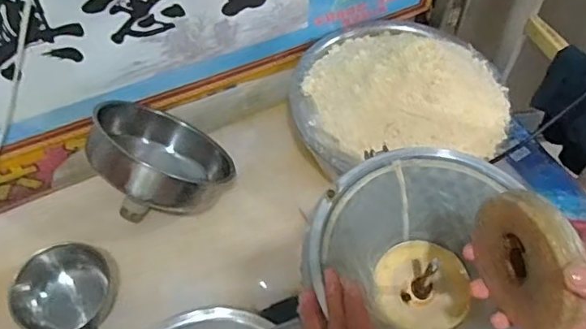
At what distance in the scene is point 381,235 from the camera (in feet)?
1.823

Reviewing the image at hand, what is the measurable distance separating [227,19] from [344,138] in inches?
11.87

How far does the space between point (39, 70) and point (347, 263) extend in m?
0.643

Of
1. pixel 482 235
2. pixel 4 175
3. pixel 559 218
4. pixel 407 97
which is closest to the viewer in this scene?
pixel 559 218

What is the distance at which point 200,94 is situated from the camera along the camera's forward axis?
107.8cm

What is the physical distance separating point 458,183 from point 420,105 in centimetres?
39.1

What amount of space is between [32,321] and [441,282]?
651mm

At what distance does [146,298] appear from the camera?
933mm

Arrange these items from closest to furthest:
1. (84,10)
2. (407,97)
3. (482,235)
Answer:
(482,235) → (84,10) → (407,97)

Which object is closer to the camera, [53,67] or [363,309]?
[363,309]

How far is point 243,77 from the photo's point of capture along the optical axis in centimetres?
110.4

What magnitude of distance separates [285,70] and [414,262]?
2.108 ft

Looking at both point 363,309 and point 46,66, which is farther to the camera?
point 46,66

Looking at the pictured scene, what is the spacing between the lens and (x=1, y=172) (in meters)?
1.006

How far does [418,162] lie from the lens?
21.44 inches

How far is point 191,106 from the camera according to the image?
107.5 cm

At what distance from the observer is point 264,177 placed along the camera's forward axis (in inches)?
42.07

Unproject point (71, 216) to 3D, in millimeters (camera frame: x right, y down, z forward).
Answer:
(-411, 96, 1009)

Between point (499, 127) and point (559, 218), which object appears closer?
point (559, 218)

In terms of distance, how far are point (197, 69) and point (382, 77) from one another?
35.4cm

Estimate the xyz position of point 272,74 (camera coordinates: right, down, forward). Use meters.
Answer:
(-0.043, -0.189, 1.112)

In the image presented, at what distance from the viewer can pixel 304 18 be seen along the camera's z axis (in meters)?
1.036

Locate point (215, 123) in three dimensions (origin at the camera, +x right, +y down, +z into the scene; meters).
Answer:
(-0.159, -0.084, 1.101)
